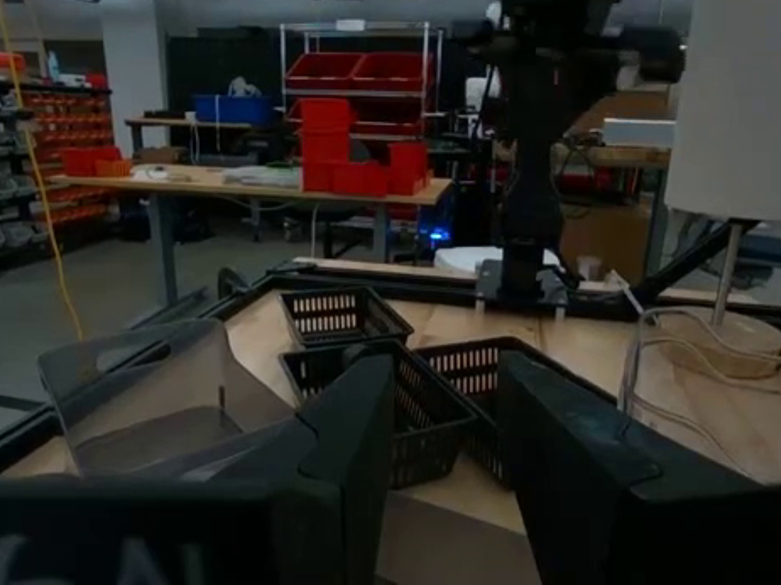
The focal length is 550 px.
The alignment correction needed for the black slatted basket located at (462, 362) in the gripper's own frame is 40 millimetres right and 179 millimetres down.
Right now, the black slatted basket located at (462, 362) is 391 millimetres from the gripper tips.
